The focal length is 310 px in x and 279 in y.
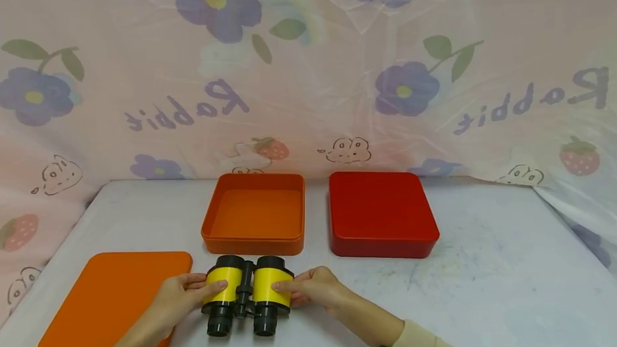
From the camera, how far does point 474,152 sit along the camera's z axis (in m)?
0.64

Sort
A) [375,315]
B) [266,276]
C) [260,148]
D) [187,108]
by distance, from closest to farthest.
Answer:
1. [375,315]
2. [266,276]
3. [187,108]
4. [260,148]

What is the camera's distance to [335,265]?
1.809 feet

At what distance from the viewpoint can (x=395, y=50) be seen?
0.44 metres

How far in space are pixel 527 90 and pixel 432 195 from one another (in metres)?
0.29

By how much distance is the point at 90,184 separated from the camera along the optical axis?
0.66 m

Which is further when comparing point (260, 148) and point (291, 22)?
point (260, 148)

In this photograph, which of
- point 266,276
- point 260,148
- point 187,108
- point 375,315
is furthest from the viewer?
point 260,148

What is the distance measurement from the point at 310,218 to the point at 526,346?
39.7cm

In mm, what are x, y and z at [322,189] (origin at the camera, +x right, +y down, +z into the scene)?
(31, 39, 677)

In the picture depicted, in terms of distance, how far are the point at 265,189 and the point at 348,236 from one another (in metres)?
0.19

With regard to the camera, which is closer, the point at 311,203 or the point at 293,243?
the point at 293,243

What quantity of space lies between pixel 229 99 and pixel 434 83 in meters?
0.34

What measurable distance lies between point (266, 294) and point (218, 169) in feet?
1.11

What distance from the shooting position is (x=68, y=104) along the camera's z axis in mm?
538

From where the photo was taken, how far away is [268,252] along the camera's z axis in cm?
54.9

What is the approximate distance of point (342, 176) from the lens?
24.62 inches

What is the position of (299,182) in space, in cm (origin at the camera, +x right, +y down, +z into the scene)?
(-1.9, 2.1, 63.1)

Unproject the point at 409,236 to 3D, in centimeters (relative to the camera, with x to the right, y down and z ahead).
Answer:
(17.7, 12.4, 55.0)

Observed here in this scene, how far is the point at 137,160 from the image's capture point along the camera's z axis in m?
0.68

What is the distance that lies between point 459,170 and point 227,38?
56.4 cm

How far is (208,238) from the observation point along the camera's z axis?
0.55 metres

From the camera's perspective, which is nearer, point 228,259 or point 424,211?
point 228,259
